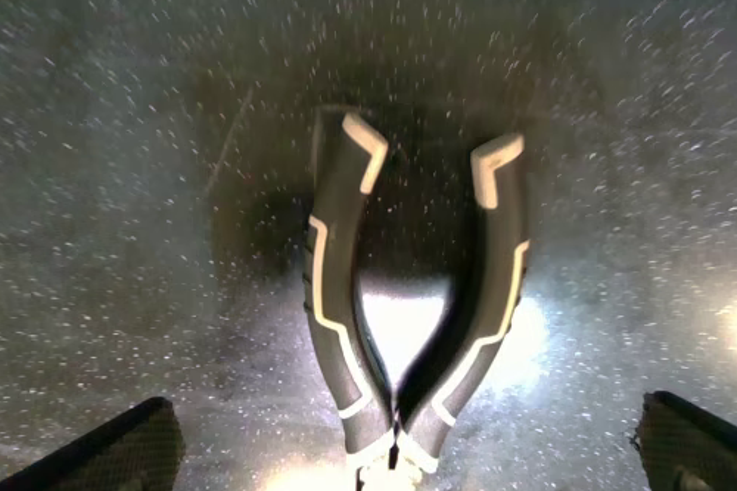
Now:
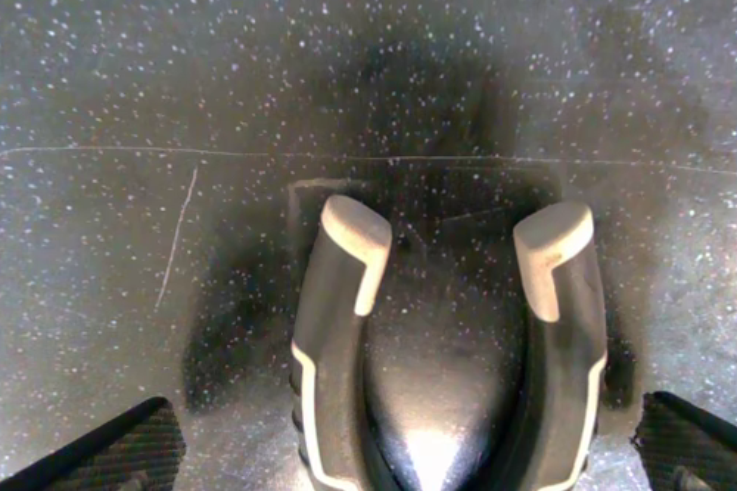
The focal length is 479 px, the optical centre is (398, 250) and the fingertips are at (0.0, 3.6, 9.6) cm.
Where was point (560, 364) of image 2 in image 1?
[496, 243]
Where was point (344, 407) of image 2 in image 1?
[345, 264]
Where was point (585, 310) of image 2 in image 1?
[515, 204]
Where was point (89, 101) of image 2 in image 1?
[181, 31]
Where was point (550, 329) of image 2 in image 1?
[491, 217]
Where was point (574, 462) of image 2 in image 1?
[502, 320]
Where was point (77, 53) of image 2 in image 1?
out of view
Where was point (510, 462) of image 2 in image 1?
[457, 328]
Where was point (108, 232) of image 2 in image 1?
[178, 129]
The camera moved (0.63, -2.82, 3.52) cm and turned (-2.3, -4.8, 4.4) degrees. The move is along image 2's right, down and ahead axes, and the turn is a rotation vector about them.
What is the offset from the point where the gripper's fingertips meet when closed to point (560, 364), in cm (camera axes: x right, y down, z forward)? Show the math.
Same point in image 1: (496, 243)
Lens distortion: small
Corrected for the turn = (496, 243) rotated by (2.3, 4.8, -4.4) degrees = (537, 214)
Parallax in y = 214 - 364 = -150 px
Pixels from centre = 214 - 250 = -36 px
Depth = (focal length * move down - pixels from centre * move ahead) / parallax = (479 * (-2.82) - (-36) * 3.52) / (-150) = (-1350.78 - (-126.72)) / (-150) = -1224.06 / (-150) = 8.2 cm
Right of the camera = (x - centre x) * depth / focal length = (560 - 398) * 8.2 / 479 = 2.8 cm
Down from the camera = (y - centre y) * depth / focal length = (364 - 250) * 8.2 / 479 = 2.0 cm
Offset = (right, down, depth) - fingertips = (2.8, 2.0, 8.2) - (0.0, 3.6, 9.6) = (2.8, -1.6, -1.4) cm
Between the fingers? no
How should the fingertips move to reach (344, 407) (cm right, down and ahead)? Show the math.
Same point in image 1: (345, 264)
Lens distortion: small
Corrected for the turn = (345, 264) rotated by (2.3, 4.8, -4.4) degrees = (386, 247)
Parallax in y = 247 - 407 = -160 px
Pixels from centre = 247 - 250 = -3 px
Depth = (focal length * move down - pixels from centre * move ahead) / parallax = (479 * (-2.82) - (-3) * 3.52) / (-160) = (-1350.78 - (-10.56)) / (-160) = -1340.22 / (-160) = 8.4 cm
Right of the camera = (x - centre x) * depth / focal length = (344 - 398) * 8.4 / 479 = -0.9 cm
Down from the camera = (y - centre y) * depth / focal length = (407 - 250) * 8.4 / 479 = 2.8 cm
Offset = (right, down, depth) - fingertips = (-0.9, 2.8, 8.4) - (0.0, 3.6, 9.6) = (-0.9, -0.8, -1.2) cm
Between the fingers? maybe
